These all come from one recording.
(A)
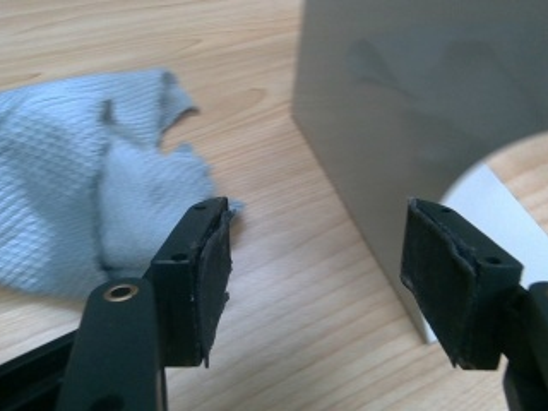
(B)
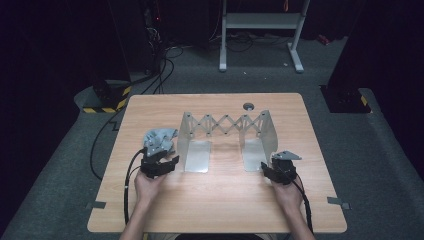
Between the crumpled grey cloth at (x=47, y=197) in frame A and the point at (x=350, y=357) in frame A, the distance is 12.5 centimetres.
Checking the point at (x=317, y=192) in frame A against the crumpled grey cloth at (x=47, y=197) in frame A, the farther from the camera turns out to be the point at (x=317, y=192) in frame A.
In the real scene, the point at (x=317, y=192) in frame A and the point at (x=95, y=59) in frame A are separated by 16.2 centimetres, point to point.
